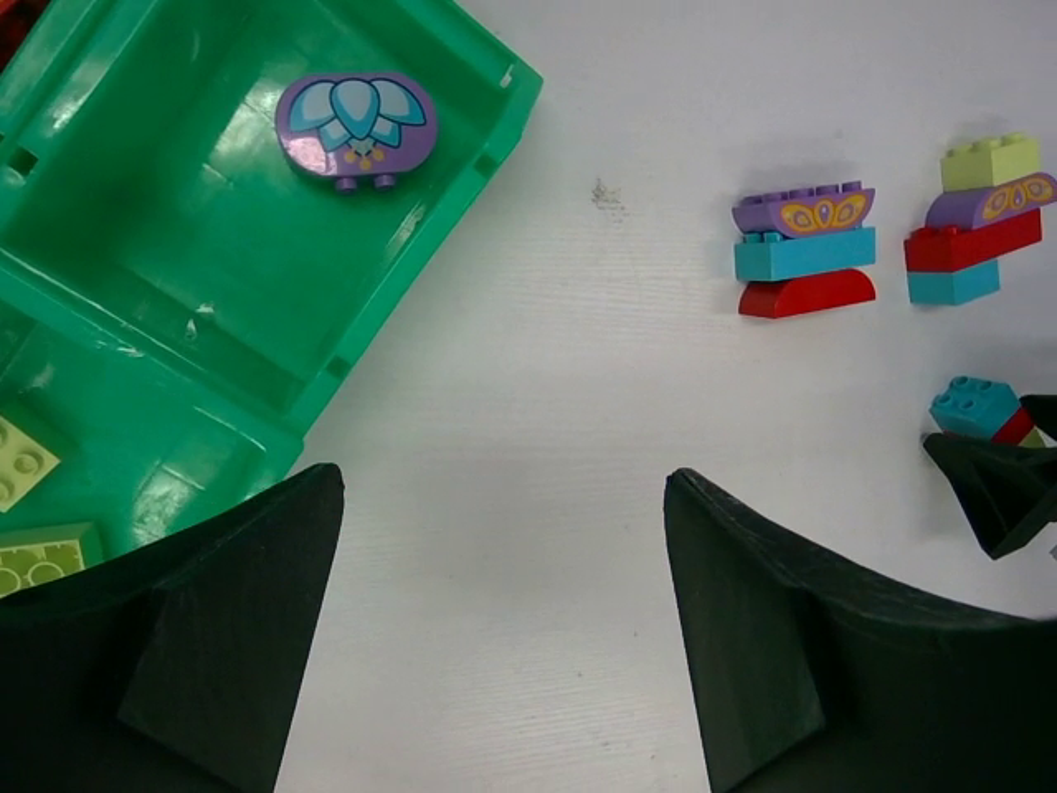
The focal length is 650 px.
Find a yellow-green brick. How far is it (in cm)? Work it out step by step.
Position in the image: (993, 161)
Endpoints: (986, 137), (994, 185)
Span in pixels = √((994 - 986)² + (185 - 137)²) = 49 px
Physical span ≈ 2.6 cm
Distance = focal length × physical span / span in pixels = 650 × 2.6 / 49 = 34.5 cm
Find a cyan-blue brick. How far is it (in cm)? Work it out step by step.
Position in the image: (768, 256)
Endpoints: (735, 258), (873, 252)
Span in pixels = √((873 - 735)² + (258 - 252)²) = 138 px
Physical span ≈ 6.9 cm
Distance = focal length × physical span / span in pixels = 650 × 6.9 / 138 = 32.5 cm
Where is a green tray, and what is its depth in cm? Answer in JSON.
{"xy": [195, 289], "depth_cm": 27.7}
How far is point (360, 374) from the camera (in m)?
0.31
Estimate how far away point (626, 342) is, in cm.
33.8
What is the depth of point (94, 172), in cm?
22.0
